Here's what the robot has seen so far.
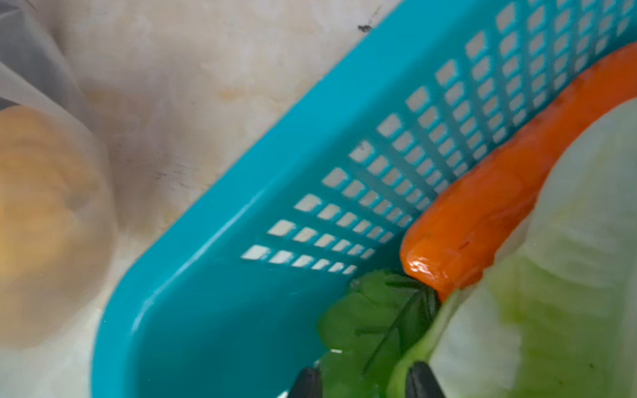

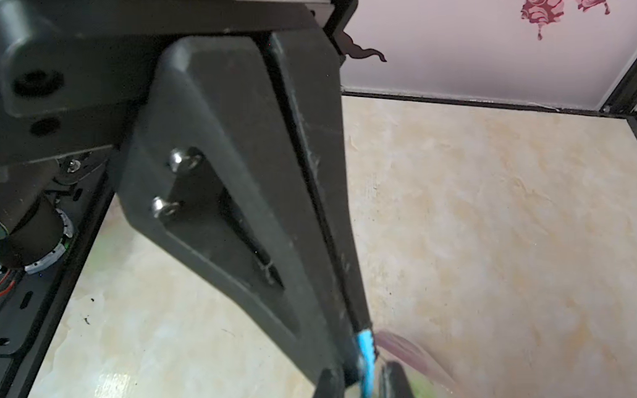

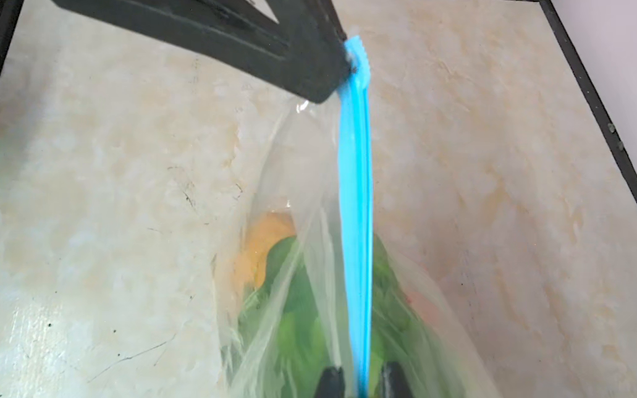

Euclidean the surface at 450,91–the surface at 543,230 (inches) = 7.6
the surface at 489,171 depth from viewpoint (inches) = 18.5
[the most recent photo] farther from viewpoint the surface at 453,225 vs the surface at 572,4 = surface at 572,4
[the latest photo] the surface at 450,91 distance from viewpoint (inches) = 20.1
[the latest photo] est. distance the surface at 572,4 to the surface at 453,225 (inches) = 17.0
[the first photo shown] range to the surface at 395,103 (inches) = 4.2
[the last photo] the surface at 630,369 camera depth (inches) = 15.7
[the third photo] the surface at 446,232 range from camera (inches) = 17.0
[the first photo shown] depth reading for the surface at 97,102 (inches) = 10.7
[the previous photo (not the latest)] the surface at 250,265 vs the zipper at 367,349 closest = zipper at 367,349
